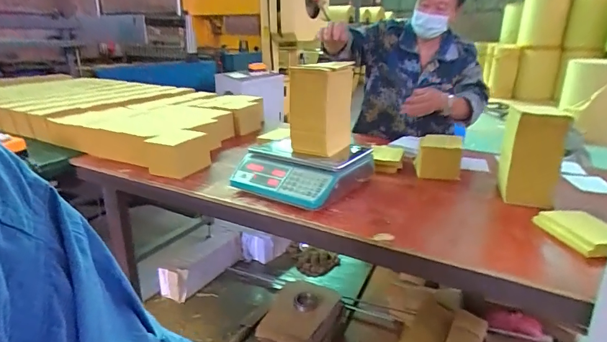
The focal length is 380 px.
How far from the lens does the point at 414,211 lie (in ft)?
3.086

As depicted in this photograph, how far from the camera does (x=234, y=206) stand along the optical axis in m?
0.966

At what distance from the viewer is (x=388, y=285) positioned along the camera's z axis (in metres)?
1.362

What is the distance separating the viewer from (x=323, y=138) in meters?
1.072

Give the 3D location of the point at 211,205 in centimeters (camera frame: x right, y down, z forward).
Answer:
(-23.8, 9.0, 99.7)

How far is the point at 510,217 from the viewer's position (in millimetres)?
941

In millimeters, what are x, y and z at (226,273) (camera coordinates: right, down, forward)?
(-316, 421, 1579)

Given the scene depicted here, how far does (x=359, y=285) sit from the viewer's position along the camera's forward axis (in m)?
1.538

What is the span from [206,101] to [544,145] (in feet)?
4.185

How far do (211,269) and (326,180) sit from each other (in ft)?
2.727

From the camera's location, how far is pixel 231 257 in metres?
1.597

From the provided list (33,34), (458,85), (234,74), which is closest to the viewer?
(458,85)

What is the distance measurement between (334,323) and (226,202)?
556 mm

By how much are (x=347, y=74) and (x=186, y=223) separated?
1.506m

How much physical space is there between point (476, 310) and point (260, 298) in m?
0.725

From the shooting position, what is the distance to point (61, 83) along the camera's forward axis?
178.4cm

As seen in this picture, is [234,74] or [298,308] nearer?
[298,308]

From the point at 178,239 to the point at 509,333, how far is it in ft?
5.523

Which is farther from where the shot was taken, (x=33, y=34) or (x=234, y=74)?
(x=234, y=74)

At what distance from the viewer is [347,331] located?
1.314 meters

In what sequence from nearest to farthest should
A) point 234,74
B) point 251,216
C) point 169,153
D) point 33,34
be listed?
point 251,216, point 169,153, point 33,34, point 234,74

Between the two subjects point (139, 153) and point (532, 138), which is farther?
point (139, 153)

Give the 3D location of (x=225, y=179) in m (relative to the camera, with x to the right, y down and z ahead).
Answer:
(-0.209, 0.023, 1.031)
